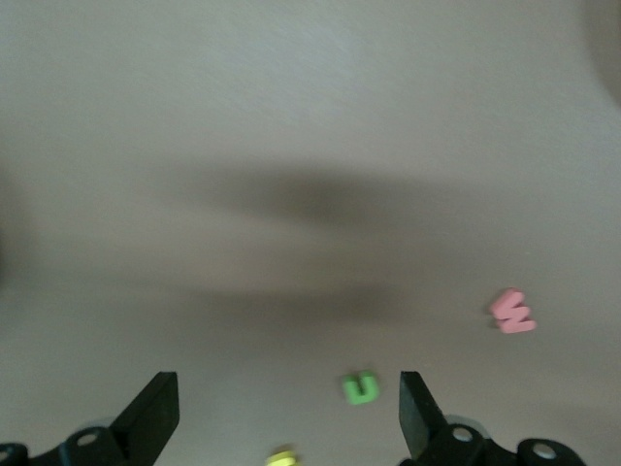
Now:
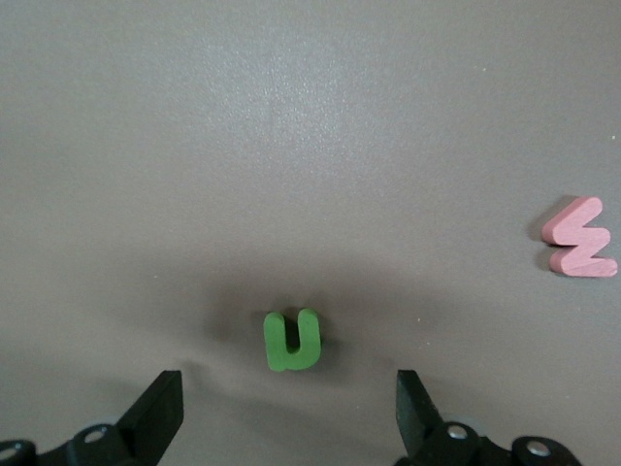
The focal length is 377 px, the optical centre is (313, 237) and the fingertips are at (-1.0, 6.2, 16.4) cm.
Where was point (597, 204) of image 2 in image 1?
[520, 294]
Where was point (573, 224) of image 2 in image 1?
[507, 307]
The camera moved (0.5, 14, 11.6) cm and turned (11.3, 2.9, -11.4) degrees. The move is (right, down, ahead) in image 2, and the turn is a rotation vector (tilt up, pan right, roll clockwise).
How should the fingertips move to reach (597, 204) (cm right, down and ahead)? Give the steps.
Match in image 1: (520, 294)
Lens distortion: small
With the camera's turn undone = (520, 294) rotated by (-11.3, -2.9, 11.4) degrees = (484, 411)
Disparity in y = 411 - 204 = 207 px
Pixels from centre = 411 - 237 = 174 px
Depth = (focal length * move down - pixels from centre * move ahead) / disparity = (377 * 14 - 174 * 11.6) / 207 = (5278 - 2018.4) / 207 = 3259.6 / 207 = 15.7 cm
Right of the camera ≈ 12.0 cm
Down from the camera ≈ -1.4 cm
Offset = (right, down, depth) - fingertips = (12.0, -1.4, 15.7) - (-1.0, 6.2, 16.4) = (13.0, -7.6, -0.7) cm
Would the fingertips close on that exact spot? no
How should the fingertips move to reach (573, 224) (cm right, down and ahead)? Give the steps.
Match in image 1: (507, 307)
Lens distortion: small
With the camera's turn undone = (507, 307) rotated by (-11.3, -2.9, 11.4) degrees = (470, 423)
Disparity in y = 423 - 224 = 199 px
Pixels from centre = 423 - 237 = 186 px
Depth = (focal length * move down - pixels from centre * move ahead) / disparity = (377 * 14 - 186 * 11.6) / 199 = (5278 - 2157.6) / 199 = 3120.4 / 199 = 15.7 cm
Right of the camera ≈ 11.0 cm
Down from the camera ≈ -0.5 cm
Offset = (right, down, depth) - fingertips = (11.0, -0.5, 15.7) - (-1.0, 6.2, 16.4) = (12.0, -6.7, -0.7) cm
Would the fingertips close on that exact spot? no
